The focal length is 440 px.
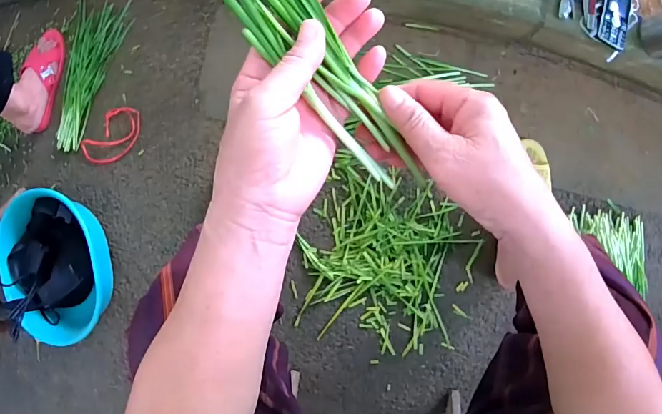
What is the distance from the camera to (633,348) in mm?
237

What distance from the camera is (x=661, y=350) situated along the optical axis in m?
0.29

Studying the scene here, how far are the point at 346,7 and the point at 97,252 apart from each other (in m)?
0.68

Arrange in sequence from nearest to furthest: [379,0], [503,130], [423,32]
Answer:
[503,130], [379,0], [423,32]

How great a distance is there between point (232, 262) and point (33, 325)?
82.1cm

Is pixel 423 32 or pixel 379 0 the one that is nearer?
pixel 379 0

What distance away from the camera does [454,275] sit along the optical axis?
774 millimetres

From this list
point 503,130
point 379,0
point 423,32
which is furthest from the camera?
point 423,32

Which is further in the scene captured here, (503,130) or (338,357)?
(338,357)

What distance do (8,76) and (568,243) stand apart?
3.028ft

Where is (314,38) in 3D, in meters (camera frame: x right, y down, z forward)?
(-0.009, -0.102, 0.253)

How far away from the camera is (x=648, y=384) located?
0.23m

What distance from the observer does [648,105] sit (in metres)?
0.74

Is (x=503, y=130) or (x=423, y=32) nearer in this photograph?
(x=503, y=130)

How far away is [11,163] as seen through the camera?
863 millimetres

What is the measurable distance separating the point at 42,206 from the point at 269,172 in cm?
74.2

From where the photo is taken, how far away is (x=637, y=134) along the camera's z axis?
28.99 inches

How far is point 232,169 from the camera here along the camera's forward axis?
25.2cm

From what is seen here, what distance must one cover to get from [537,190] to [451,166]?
5.5cm

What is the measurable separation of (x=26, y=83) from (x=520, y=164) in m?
0.94

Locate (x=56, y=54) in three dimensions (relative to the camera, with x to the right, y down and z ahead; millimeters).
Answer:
(-619, -349, 813)

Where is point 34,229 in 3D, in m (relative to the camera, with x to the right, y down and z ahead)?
(-0.625, 0.048, 0.778)

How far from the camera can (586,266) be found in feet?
0.78
